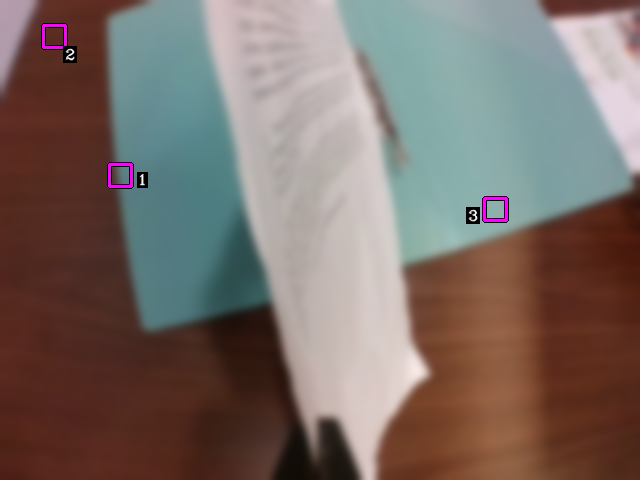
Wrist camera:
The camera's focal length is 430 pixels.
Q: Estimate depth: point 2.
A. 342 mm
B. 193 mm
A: A.
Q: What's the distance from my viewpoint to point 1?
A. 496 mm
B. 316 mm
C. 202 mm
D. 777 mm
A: B.
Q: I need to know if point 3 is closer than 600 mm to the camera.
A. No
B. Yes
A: B.
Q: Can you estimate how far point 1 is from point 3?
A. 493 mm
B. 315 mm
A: B.
